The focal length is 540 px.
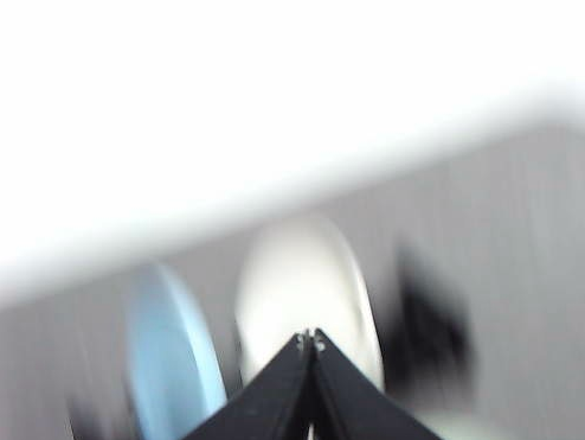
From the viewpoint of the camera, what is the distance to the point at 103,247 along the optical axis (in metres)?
0.821

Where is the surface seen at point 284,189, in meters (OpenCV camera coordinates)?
(-0.013, -0.051, 0.898)

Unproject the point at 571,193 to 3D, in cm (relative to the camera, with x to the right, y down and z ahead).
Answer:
(43.1, -4.0, 82.4)

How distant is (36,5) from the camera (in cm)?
64.8

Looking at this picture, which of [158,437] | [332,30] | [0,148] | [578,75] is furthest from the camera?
[578,75]

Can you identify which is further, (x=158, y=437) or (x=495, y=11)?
(x=495, y=11)

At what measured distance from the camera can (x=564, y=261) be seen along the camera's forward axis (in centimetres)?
71.0

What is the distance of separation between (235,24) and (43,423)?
55.9 centimetres

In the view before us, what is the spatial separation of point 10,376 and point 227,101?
18.45 inches

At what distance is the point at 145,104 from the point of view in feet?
2.512

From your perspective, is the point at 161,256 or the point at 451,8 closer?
the point at 161,256

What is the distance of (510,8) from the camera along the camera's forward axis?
958 mm

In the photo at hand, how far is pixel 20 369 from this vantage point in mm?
645

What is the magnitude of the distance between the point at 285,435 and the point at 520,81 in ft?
3.377

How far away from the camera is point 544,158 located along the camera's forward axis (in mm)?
907

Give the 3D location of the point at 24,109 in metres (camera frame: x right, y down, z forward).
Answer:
(-0.337, -0.138, 0.696)

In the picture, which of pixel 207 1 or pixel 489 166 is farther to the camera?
pixel 489 166

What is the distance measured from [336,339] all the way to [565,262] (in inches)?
14.94

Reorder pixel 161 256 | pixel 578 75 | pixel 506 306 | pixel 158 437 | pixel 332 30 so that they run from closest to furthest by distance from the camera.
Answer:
pixel 158 437, pixel 506 306, pixel 161 256, pixel 332 30, pixel 578 75

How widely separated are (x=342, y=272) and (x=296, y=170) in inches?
18.21

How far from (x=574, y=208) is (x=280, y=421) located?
0.830 metres

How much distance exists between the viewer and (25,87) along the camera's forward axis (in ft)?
2.248

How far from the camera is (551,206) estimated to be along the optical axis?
31.65 inches
